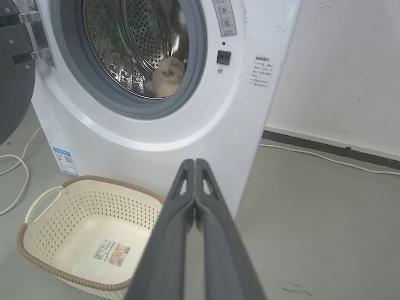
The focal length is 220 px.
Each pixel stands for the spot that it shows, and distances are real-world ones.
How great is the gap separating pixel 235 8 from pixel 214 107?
17.2cm

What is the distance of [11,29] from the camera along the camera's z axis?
1.350 ft

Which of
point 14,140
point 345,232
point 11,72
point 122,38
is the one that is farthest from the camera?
point 14,140

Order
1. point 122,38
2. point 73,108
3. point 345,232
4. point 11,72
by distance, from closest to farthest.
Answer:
point 11,72 → point 73,108 → point 345,232 → point 122,38

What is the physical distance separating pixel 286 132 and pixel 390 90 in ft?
1.26

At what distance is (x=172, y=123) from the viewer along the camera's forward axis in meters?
0.50

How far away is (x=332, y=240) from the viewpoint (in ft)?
2.20

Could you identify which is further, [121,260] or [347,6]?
[347,6]

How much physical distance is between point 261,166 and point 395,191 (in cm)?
51.2

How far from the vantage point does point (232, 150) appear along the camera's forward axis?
0.47 m

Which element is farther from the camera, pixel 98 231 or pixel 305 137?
pixel 305 137

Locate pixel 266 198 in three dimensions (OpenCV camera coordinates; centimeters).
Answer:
(23.1, 16.9, 78.2)

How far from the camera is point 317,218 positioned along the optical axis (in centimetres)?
73.1

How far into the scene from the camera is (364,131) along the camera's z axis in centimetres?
90.5

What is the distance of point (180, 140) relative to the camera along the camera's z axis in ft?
1.69

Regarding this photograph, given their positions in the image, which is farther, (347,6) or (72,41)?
(347,6)

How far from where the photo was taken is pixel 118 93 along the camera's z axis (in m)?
0.57

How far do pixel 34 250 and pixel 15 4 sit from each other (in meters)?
0.53

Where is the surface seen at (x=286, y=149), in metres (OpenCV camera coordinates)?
(0.380, -0.002, 1.005)

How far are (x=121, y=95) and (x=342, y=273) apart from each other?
29.76 inches

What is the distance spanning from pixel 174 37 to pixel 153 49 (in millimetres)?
98

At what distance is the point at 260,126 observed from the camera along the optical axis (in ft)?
1.37

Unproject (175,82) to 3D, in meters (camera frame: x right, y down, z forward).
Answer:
(-0.068, -0.182, 0.602)
